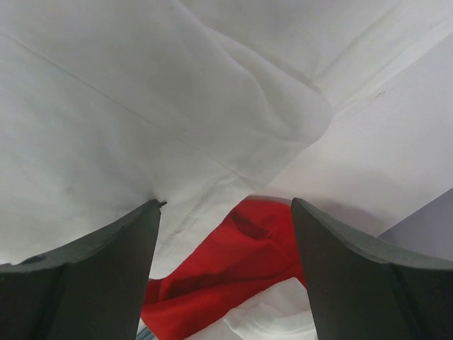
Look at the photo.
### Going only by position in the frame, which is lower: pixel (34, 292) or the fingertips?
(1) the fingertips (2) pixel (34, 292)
(2) pixel (34, 292)

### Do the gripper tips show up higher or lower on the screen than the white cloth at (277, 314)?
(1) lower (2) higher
(2) higher

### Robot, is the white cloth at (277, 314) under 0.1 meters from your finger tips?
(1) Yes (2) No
(1) Yes

